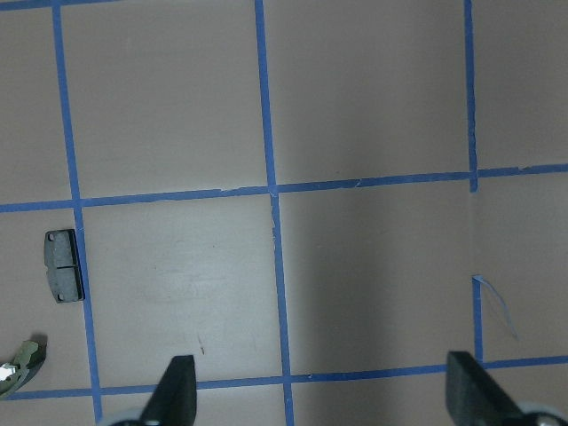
Give the depth of pixel x=122, y=45 relative to the camera. Answer: 48.5 centimetres.
Give me the range from the camera to pixel x=355, y=138. Answer: 49.3 centimetres.
Does the gap between the lens and pixel x=311, y=57 exceed 70 centimetres? Return a boolean. Answer: False
